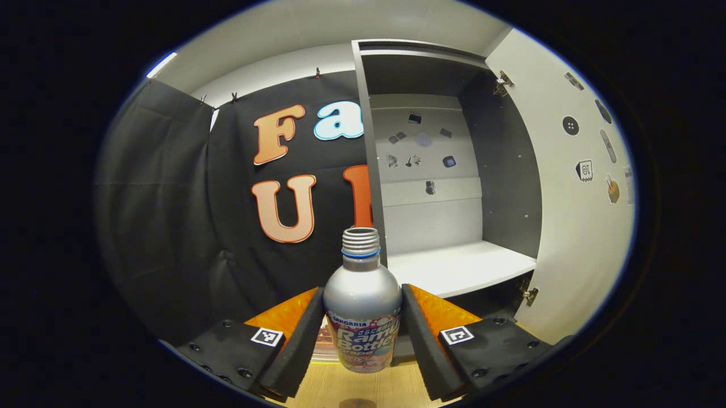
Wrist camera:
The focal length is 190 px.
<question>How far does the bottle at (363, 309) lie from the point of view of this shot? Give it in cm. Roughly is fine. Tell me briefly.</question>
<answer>In camera coordinates, the bottle at (363, 309) has a depth of 11 cm.</answer>
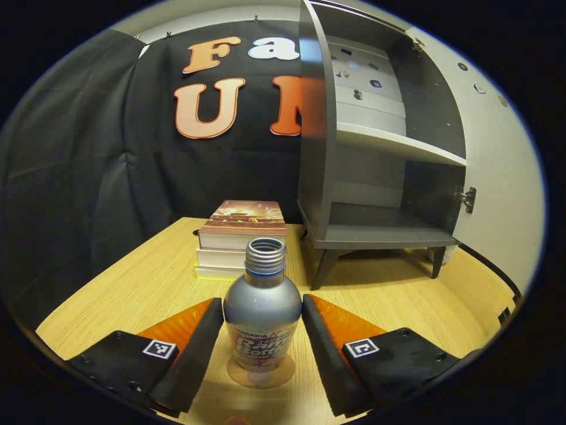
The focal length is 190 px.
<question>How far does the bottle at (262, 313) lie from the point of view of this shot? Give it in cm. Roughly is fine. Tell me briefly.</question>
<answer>In camera coordinates, the bottle at (262, 313) has a depth of 11 cm.</answer>
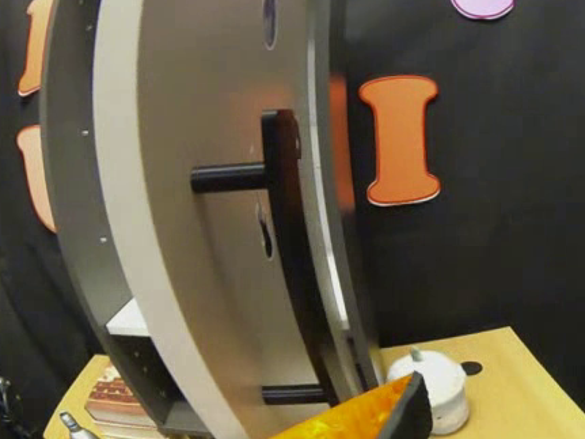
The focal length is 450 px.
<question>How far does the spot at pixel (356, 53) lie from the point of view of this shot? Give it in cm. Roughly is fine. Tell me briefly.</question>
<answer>In camera coordinates, the spot at pixel (356, 53) has a depth of 23 cm.</answer>
